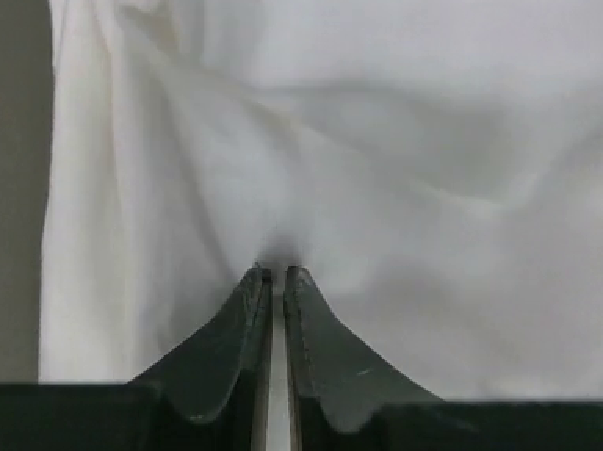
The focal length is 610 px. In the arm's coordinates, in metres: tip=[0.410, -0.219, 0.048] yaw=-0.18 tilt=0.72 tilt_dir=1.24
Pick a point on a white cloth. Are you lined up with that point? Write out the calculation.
White cloth: at (444, 69)
Going straight down, the gripper lands at: (272, 274)
Error right in the picture ≈ 0.042 m
Error up in the picture ≈ 0.051 m
Picture right, in the arm's axes = (cos(yaw), sin(yaw)) = (cos(-0.18), sin(-0.18)) = (0.984, -0.179)
Picture up, in the arm's axes = (-sin(yaw), cos(yaw)) = (0.179, 0.984)
Move = error right × picture right + error up × picture up = 0.042 × (0.984, -0.179) + 0.051 × (0.179, 0.984) = (0.050, 0.043) m
Goal = tip + move = (0.410, -0.219) + (0.050, 0.043) = (0.460, -0.176) m
Distance to move = √(0.050² + 0.043²) = 0.066 m
Lined up (within 0.02 m)? 0.066 ≥ 0.02, so no
